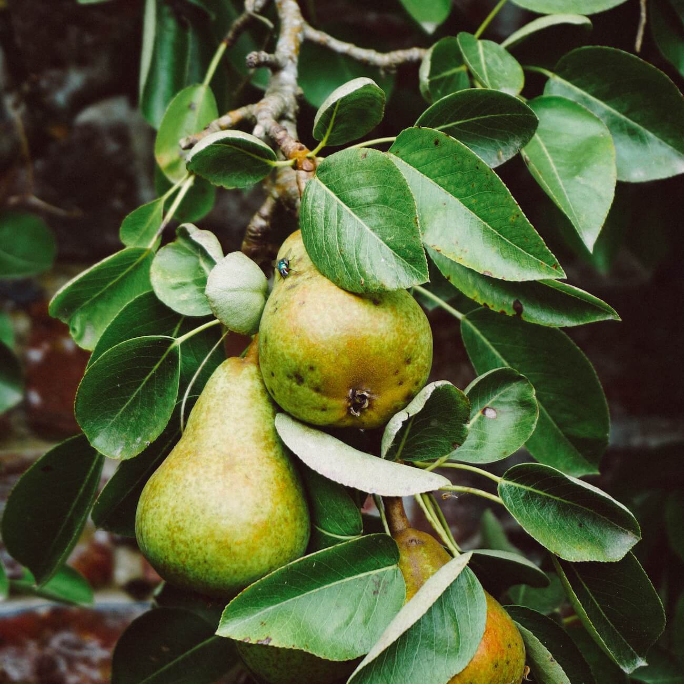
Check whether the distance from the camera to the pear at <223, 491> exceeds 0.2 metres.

yes

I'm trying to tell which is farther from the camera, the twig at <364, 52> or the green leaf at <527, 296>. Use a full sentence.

Out of the twig at <364, 52> and the green leaf at <527, 296>, the one further from the camera is the twig.

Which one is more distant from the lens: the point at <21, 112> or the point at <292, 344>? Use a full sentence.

Given the point at <21, 112> and the point at <292, 344>, the farther one from the lens is the point at <21, 112>.

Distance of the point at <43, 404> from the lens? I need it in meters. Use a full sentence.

As far as I can tell, the point at <43, 404> is 0.587 metres from the camera.

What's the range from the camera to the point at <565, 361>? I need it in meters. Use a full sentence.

The point at <565, 361> sits 0.410 metres from the camera.

